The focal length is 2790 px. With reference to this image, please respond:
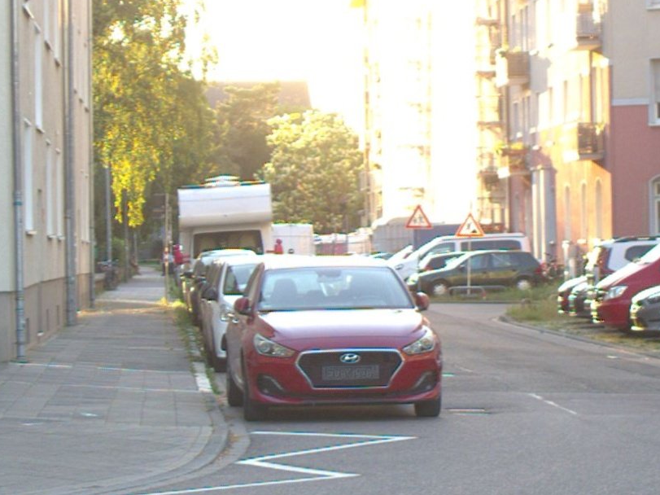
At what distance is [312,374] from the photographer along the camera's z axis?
80.6 feet

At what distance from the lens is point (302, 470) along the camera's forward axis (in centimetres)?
2108

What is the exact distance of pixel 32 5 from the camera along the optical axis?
34497 millimetres

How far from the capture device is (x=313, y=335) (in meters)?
25.0

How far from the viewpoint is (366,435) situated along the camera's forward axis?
25058mm

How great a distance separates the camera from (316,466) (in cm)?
2169
